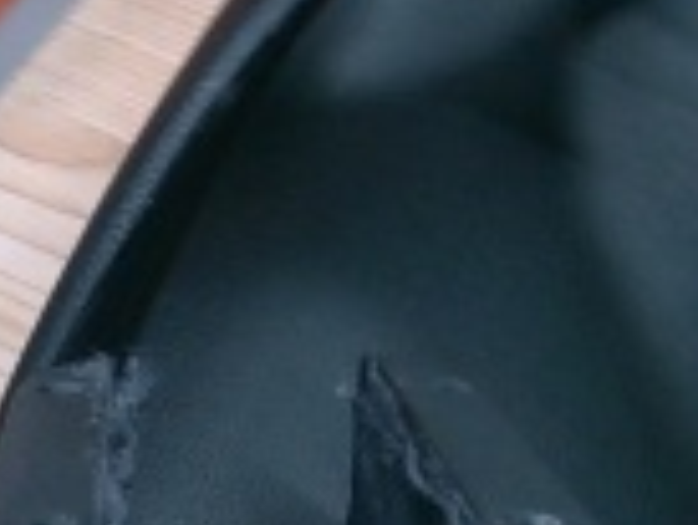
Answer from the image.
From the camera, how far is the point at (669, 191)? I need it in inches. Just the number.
7.1
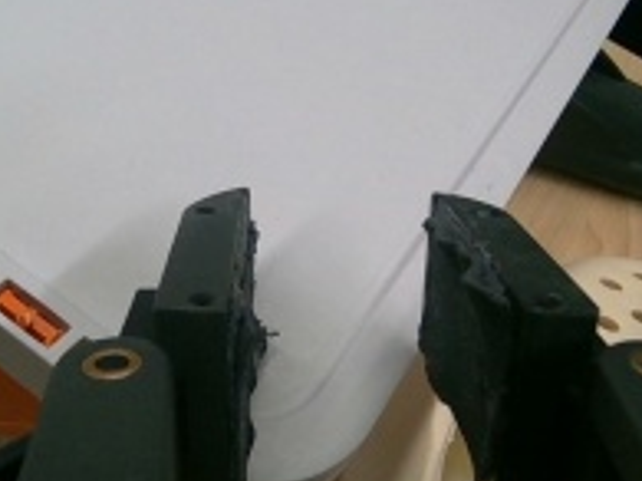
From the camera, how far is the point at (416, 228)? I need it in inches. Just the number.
5.3
